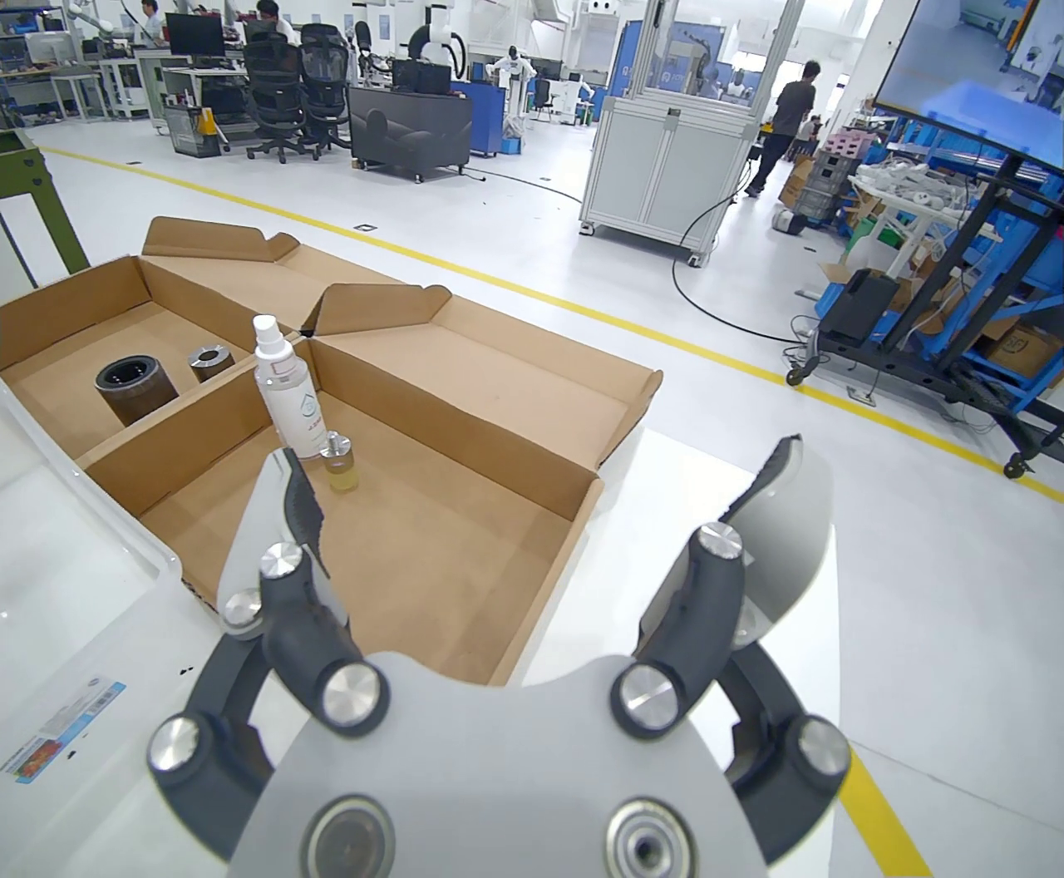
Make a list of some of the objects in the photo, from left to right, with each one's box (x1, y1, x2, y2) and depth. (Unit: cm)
1. brown cardboard box: [77, 220, 662, 683]; 36.5 cm
2. dark metal cylinder: [95, 355, 178, 427]; 32.8 cm
3. black computer monitor: [166, 13, 225, 57]; 281.9 cm
4. dark metal cylinder: [189, 344, 235, 383]; 38.6 cm
5. black office chair: [244, 33, 320, 164]; 294.4 cm
6. white spray bottle: [253, 315, 328, 460]; 31.7 cm
7. black office chair: [299, 23, 350, 150]; 308.1 cm
8. small glass bottle: [320, 431, 359, 492]; 33.0 cm
9. blue cabinet: [451, 81, 505, 156]; 388.6 cm
10. black office chair: [533, 77, 553, 118]; 612.3 cm

